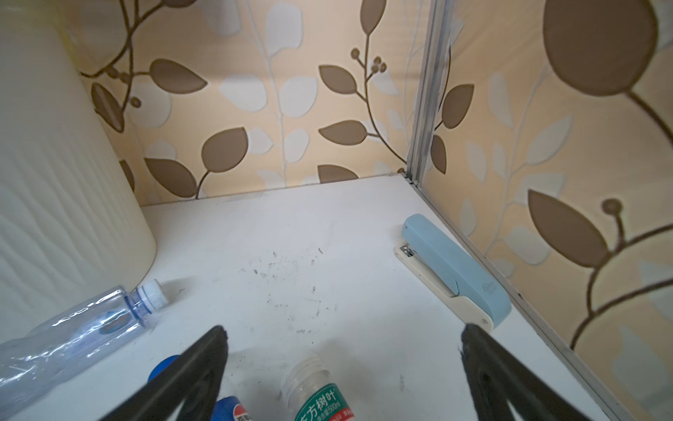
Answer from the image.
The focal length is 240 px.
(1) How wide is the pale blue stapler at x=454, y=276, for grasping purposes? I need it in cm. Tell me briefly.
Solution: 6.3 cm wide.
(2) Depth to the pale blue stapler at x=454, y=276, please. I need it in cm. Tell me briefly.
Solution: It's roughly 27.7 cm from the lens.
